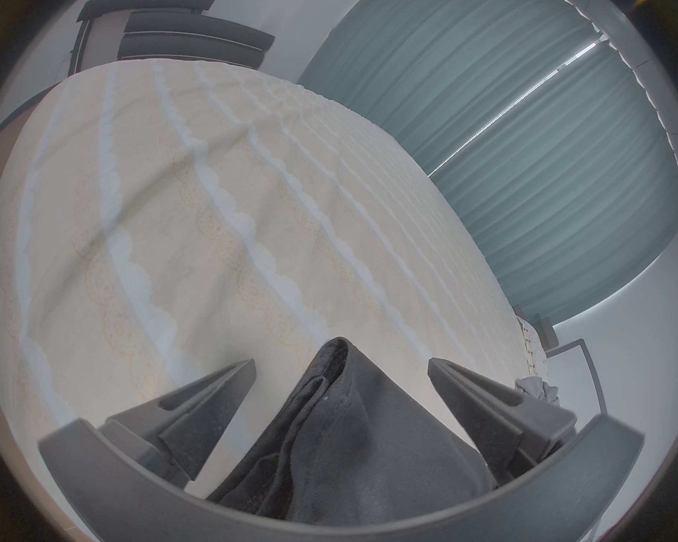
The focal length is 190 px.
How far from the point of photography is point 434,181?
120.0cm

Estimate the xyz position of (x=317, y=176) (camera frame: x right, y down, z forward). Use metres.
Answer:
(-0.027, -0.115, 0.215)

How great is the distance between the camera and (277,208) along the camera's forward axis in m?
0.152

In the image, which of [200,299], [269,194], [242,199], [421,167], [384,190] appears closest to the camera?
[200,299]

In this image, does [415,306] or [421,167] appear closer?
[415,306]

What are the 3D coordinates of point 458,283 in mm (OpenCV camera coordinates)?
(255, 26, 359)

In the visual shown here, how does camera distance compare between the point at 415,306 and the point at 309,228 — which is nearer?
the point at 309,228

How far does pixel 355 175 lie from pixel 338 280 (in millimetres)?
207

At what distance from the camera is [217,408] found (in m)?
0.055

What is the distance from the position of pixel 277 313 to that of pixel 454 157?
1498 millimetres

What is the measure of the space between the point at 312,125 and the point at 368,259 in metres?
0.296

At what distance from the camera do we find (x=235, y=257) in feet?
0.368

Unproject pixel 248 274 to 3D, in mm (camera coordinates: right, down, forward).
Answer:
(-58, 2, 113)

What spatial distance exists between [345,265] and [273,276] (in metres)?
0.070

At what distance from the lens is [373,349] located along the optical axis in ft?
0.478

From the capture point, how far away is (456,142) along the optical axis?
1001 mm

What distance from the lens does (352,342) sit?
0.138 metres

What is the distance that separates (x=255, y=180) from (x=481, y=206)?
1.452 m

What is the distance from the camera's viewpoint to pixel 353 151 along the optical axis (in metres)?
0.345

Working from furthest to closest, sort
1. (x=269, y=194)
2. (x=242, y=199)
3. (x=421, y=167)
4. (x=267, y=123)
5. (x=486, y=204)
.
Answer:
(x=421, y=167) → (x=486, y=204) → (x=267, y=123) → (x=269, y=194) → (x=242, y=199)

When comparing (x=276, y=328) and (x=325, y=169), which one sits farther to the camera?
(x=325, y=169)

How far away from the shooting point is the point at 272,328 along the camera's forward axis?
0.107 meters

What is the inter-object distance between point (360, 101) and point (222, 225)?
5.849ft
